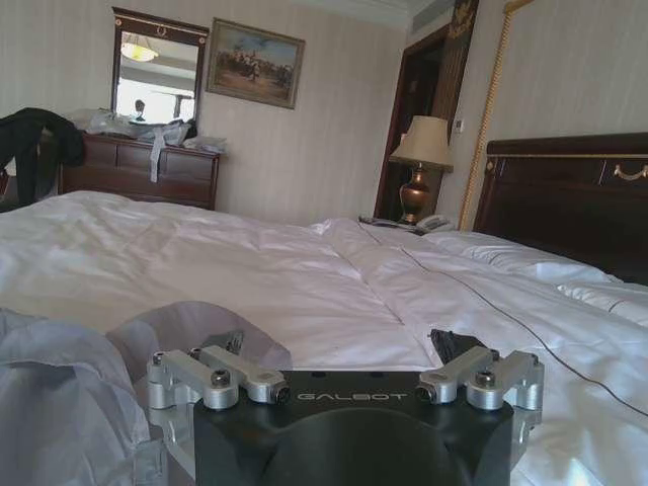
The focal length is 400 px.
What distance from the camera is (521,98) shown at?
7.072 ft

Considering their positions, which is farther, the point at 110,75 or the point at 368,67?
the point at 368,67

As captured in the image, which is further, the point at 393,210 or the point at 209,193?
the point at 393,210

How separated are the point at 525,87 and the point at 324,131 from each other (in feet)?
6.66

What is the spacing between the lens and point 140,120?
3.29 meters

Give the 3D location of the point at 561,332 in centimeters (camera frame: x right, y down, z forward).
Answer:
(42.5, 15.3, 69.0)

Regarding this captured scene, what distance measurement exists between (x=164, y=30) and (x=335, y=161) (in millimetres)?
1868

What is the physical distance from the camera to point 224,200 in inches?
149.00

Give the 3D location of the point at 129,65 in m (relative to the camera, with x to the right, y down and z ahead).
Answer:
(-1.608, -1.525, 3.318)

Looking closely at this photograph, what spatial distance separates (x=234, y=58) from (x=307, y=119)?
84.0 cm

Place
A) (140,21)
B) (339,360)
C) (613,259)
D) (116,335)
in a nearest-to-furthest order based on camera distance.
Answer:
(116,335)
(339,360)
(613,259)
(140,21)

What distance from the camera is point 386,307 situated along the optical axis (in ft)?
2.92

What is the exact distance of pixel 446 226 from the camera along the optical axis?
244.2 centimetres

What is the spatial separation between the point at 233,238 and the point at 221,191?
2536 millimetres

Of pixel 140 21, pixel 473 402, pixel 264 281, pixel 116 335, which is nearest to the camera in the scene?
pixel 473 402

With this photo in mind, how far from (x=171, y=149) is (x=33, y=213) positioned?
202.7cm

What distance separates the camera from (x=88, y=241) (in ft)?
3.25

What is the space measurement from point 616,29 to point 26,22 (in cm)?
398.2

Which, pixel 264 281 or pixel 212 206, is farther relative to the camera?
pixel 212 206

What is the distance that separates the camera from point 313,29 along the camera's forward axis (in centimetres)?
361.0

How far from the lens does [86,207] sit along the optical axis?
143.7cm

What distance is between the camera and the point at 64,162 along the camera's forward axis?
2927 millimetres

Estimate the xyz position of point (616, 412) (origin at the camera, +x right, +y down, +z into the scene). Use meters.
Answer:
(0.367, 0.207, 0.486)
